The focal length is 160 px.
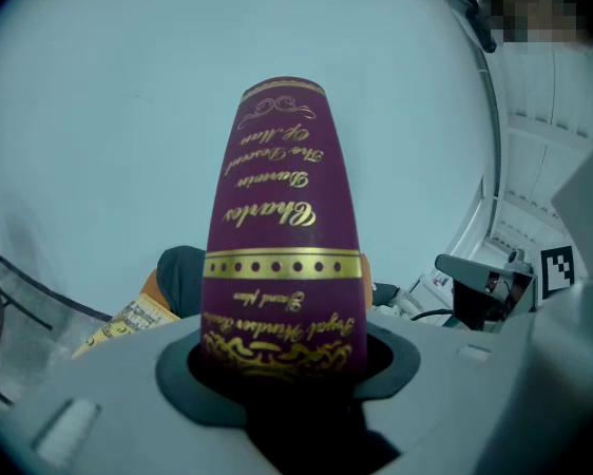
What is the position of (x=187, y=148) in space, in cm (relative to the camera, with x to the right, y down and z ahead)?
(-26.5, -21.7, 30.7)

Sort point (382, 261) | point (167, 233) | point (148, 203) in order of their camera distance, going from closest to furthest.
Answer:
point (148, 203), point (167, 233), point (382, 261)

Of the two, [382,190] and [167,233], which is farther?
[382,190]

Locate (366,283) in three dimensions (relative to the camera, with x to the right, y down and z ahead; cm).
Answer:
(28.9, 19.0, 61.9)

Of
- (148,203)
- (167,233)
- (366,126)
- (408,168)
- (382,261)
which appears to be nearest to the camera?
(148,203)

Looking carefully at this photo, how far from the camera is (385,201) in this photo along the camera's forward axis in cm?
64.2

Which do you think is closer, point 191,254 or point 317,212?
point 317,212

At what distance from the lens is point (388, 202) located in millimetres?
655

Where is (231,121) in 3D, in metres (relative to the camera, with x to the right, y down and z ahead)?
(-0.157, -0.283, 0.317)

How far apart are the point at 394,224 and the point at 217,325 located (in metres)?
0.87

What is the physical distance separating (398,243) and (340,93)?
80.8 centimetres

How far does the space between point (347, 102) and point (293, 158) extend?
516 millimetres

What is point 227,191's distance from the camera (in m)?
0.07

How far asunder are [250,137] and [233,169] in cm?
2.0

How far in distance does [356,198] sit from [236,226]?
588 mm

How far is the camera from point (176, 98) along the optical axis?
0.24 m

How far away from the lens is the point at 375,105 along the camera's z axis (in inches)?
16.26

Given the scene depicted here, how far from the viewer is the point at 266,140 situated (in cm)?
7.0

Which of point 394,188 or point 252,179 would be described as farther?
point 394,188

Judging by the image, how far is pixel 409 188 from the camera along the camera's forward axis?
0.67 meters

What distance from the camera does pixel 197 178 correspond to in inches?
13.94

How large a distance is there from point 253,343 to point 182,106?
47.1 cm

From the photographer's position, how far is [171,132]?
0.27 meters
